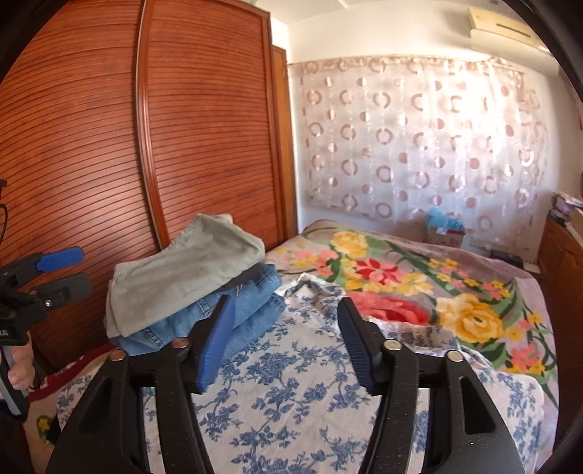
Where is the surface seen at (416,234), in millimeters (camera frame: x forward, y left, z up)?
(1702, -1125, 60)

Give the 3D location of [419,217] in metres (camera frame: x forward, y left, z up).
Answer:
(1.650, -1.127, 0.203)

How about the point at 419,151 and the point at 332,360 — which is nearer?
the point at 332,360

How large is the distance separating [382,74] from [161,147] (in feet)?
5.708

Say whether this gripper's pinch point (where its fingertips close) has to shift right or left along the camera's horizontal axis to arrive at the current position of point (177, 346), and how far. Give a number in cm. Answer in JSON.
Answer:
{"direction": "left", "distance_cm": 4.2}

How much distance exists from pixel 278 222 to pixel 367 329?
1240 mm

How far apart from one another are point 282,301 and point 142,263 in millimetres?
232

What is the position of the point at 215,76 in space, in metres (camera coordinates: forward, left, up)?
(0.739, 0.300, 0.711)

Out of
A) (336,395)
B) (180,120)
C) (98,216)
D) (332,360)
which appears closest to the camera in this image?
(336,395)

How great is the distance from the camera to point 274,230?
1302mm

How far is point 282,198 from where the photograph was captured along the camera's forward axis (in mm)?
1304

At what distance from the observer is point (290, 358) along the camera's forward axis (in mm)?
295

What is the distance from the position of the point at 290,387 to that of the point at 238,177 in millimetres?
925

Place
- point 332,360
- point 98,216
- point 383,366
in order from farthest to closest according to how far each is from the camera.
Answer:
point 98,216, point 332,360, point 383,366

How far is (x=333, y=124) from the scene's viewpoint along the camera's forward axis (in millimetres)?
1790

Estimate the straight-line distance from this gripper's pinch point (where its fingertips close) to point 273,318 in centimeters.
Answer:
23.2

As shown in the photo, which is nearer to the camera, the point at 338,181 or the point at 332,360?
the point at 332,360

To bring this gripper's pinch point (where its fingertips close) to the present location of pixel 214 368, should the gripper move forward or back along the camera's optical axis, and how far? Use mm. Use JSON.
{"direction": "back", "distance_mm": 54}

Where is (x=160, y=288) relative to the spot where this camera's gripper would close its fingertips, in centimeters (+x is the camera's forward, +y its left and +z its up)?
(11.1, 15.3, -2.0)

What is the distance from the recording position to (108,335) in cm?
18.1

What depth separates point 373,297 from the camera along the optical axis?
2.587 feet

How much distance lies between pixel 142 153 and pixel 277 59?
70.16 inches

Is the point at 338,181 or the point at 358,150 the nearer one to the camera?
the point at 358,150

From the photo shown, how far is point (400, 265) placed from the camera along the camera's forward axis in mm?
968

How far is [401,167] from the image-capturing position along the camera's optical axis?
1.595 metres

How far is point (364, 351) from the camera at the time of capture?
0.237 feet

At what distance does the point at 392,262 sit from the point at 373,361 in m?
1.054
